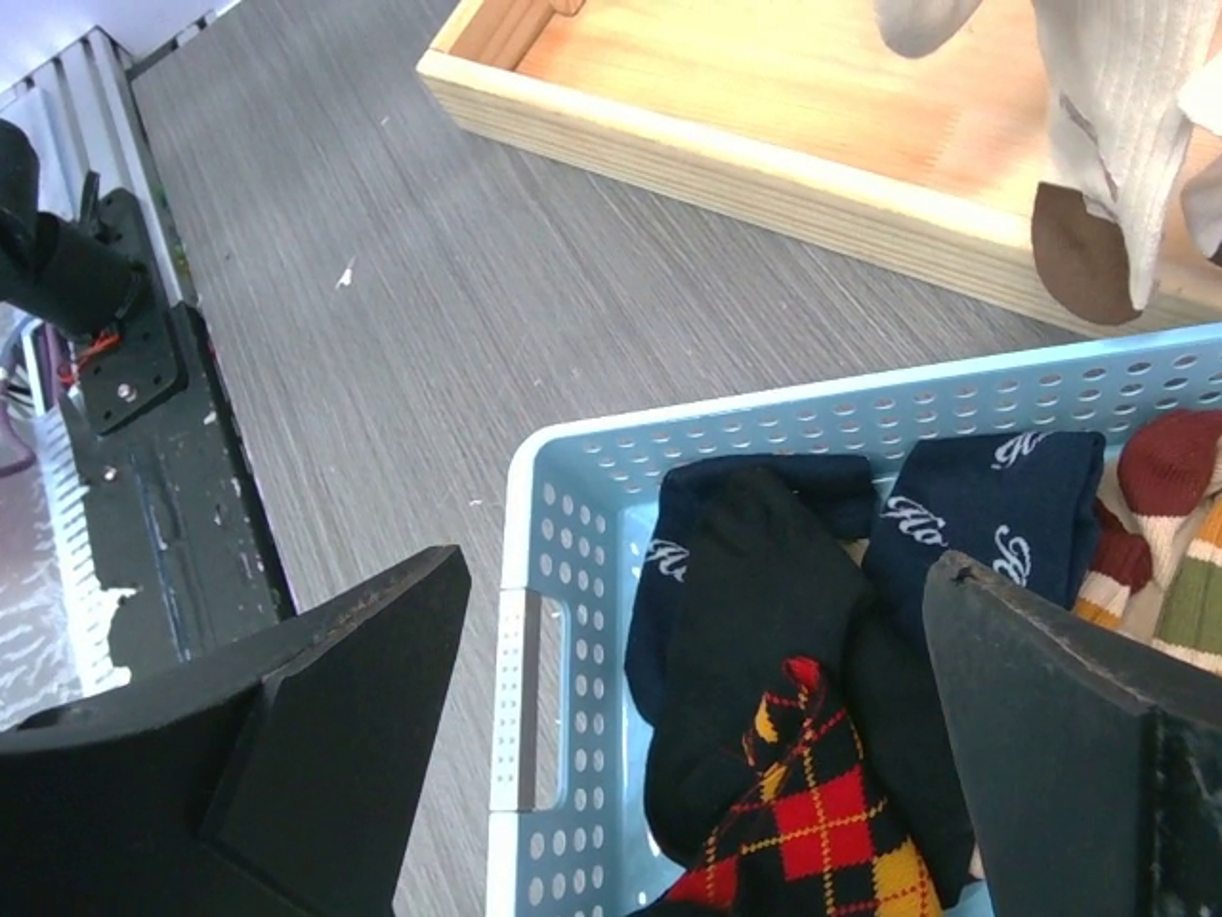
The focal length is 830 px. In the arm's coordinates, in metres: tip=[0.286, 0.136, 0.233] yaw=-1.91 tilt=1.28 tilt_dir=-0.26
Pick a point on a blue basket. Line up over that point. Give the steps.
Blue basket: at (575, 864)
Where the gripper would land: (804, 686)
Offset right in the picture ≈ -0.094 m
Offset up in the picture ≈ -0.060 m
Picture right, in the arm's axes = (cos(yaw), sin(yaw)) = (cos(-1.91), sin(-1.91)) = (-0.333, -0.943)
Picture up, in the arm's axes = (-sin(yaw), cos(yaw)) = (0.943, -0.333)
Move = offset right × picture right + offset up × picture up = -0.094 × (-0.333, -0.943) + (-0.060) × (0.943, -0.333) = (-0.025, 0.109) m
Goal = tip + move = (0.286, 0.136) + (-0.025, 0.109) = (0.261, 0.245) m
Distance to move = √((-0.025)² + 0.109²) = 0.112 m
Already lined up (within 0.02 m)? 0.112 ≥ 0.02, so no
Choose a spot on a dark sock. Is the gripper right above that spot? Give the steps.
Dark sock: at (778, 591)
Where the gripper would land: (804, 686)
Offset right in the picture ≈ -0.010 m
Offset up in the picture ≈ 0.038 m
Picture right, in the arm's axes = (cos(yaw), sin(yaw)) = (cos(-1.91), sin(-1.91)) = (-0.333, -0.943)
Picture up, in the arm's axes = (-sin(yaw), cos(yaw)) = (0.943, -0.333)
Move = offset right × picture right + offset up × picture up = -0.010 × (-0.333, -0.943) + 0.038 × (0.943, -0.333) = (0.039, -0.003) m
Goal = tip + move = (0.286, 0.136) + (0.039, -0.003) = (0.325, 0.133) m
Distance to move = √(0.039² + (-0.003)²) = 0.039 m
Lined up (within 0.02 m)? 0.039 ≥ 0.02, so no
